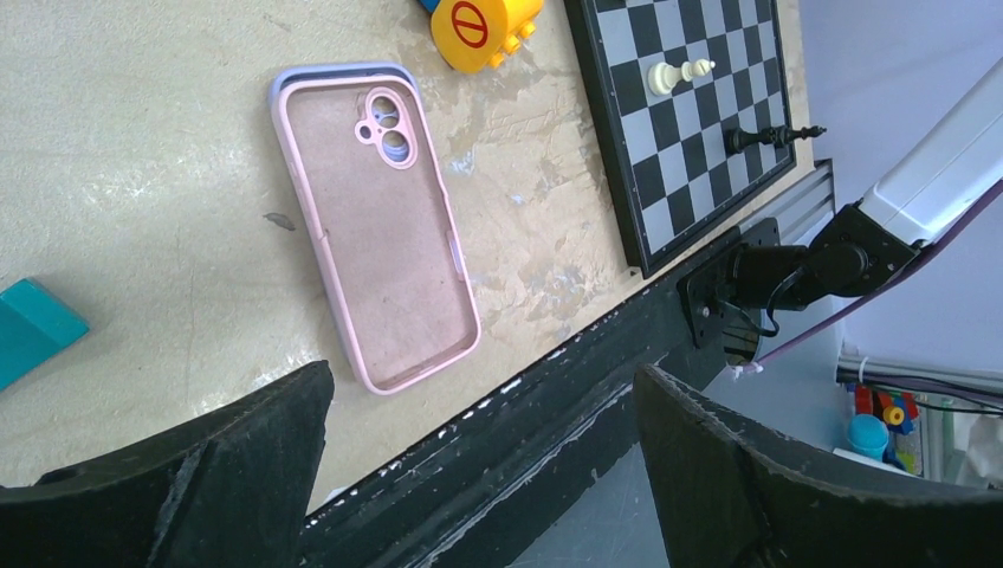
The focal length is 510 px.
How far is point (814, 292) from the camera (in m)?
0.441
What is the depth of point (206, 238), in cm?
21.9
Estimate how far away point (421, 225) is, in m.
0.274
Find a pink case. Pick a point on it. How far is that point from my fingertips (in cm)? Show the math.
Where the fingertips would meet: at (481, 372), depth ≈ 14.8 cm
Pink case: at (374, 200), depth ≈ 25.6 cm
Forward = object depth − fingertip depth = 25.6 − 14.8 = 10.8 cm
Right of the fingertips ≈ -6.0 cm
Down from the fingertips ≈ -6.9 cm
Straight-line distance = √(forward² + right² + down²) = √(10.8² + (-6.0)² + (-6.9)²) = 14.2 cm
